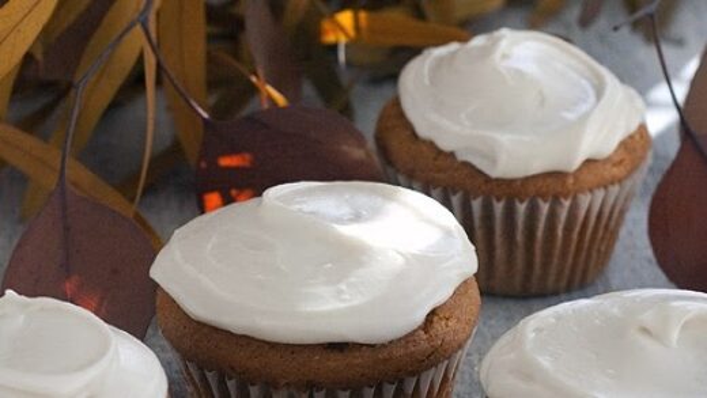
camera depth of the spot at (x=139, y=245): 52 centimeters.
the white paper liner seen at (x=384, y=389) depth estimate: 49 centimeters.
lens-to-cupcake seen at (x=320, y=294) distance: 48 centimeters.
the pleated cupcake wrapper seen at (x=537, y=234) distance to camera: 56 centimeters.
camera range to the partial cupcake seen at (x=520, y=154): 54 centimeters.
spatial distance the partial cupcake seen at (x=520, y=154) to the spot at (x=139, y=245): 10 centimeters.
